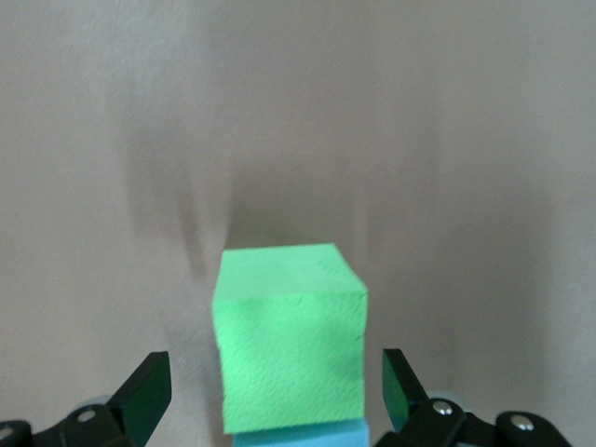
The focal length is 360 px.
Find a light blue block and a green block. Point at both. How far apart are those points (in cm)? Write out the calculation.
Light blue block: pixel (346, 433), depth ~ 13.3 cm
Green block: pixel (291, 303), depth ~ 12.5 cm
Difference across the image ~ 5.4 cm
Depth difference = 13.3 - 12.5 = 0.8 cm
Distance = sqrt(difference across the image**2 + depth difference**2) = sqrt(5.4**2 + 0.8**2) = 5.5 cm
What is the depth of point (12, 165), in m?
0.166
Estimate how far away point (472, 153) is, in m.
0.194
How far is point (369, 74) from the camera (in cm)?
17.8
